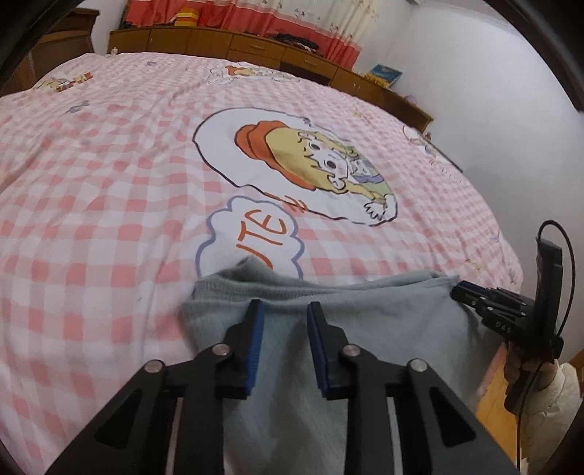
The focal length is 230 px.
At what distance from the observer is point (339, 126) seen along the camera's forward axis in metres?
0.44

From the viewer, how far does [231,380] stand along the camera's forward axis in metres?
0.07

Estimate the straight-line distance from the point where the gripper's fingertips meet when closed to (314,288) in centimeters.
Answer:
2.4

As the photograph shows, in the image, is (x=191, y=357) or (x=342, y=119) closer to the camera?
(x=191, y=357)

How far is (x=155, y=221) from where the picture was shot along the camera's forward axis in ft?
0.47

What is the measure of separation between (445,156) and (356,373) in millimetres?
2183

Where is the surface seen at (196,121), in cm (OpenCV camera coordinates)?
(-12.4, -18.1, 26.3)

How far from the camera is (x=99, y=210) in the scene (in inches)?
5.09

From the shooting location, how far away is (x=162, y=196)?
0.17m

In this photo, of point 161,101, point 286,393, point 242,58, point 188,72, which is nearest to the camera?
point 286,393

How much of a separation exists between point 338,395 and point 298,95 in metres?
0.63

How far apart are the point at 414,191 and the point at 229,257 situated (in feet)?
1.42

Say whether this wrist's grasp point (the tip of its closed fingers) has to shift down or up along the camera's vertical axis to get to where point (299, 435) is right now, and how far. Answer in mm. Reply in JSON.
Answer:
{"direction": "down", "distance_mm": 62}

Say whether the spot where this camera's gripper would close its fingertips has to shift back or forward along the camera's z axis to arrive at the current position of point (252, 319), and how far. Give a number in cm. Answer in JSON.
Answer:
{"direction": "back", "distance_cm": 3.4}

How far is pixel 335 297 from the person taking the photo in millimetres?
137

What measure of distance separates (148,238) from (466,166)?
225.6 cm

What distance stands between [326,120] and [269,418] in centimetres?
52.1

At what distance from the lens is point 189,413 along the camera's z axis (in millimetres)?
46

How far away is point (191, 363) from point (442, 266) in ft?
1.06

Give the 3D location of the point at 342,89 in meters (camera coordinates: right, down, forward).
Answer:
(0.627, -1.701, 1.879)

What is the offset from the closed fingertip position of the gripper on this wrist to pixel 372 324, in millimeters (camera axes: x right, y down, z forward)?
(62, 17, 9)

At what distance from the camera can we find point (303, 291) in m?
0.13

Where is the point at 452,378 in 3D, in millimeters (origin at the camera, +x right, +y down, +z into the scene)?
(162, 123, 141)

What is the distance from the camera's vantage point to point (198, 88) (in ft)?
1.14

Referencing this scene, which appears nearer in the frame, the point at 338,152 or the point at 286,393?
the point at 286,393

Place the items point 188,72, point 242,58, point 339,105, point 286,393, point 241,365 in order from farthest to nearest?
point 242,58
point 339,105
point 188,72
point 286,393
point 241,365

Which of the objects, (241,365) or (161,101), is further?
(161,101)
